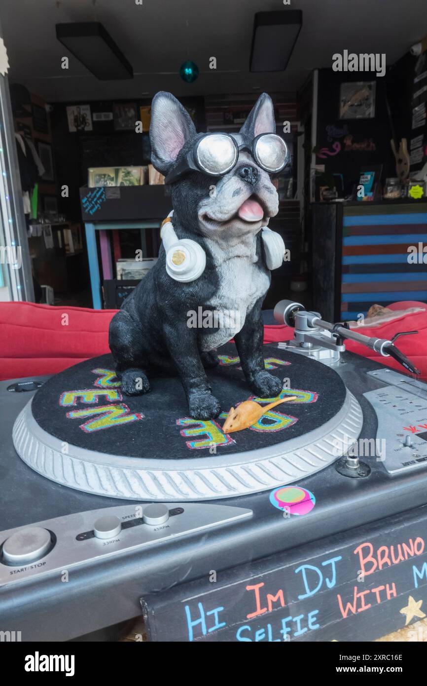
- Could you estimate how far the goggle lens located at (216, 154) is from the camera?
- around 0.568 m
- Could you estimate how far the white headphones is from the camera?
- around 0.611 m
- Could you estimate how far the point at (188, 353) is from the camera?
- around 0.660 m
- Could you estimate how far the turntable platter is from the camera?
- around 0.588 m
- Could you estimate how far the french bulldog figurine is from the camera?
- around 0.632 m
